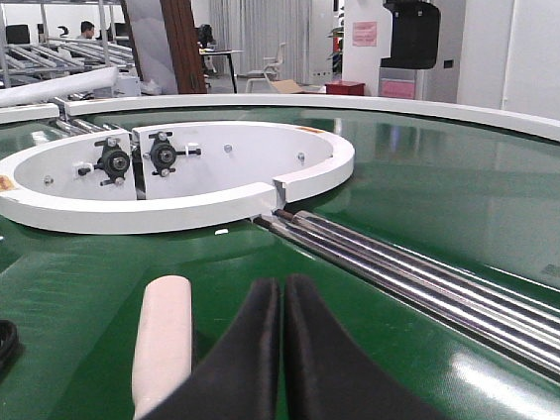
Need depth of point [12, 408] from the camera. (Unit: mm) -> Roughly 358 mm.
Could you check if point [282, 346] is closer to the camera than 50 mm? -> No.
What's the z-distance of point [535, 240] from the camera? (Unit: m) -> Roughly 0.609 m.
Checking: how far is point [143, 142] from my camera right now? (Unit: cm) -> Roughly 110.0 cm.
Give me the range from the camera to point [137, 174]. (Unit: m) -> Roughly 1.110 m.
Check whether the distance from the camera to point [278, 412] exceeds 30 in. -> No.
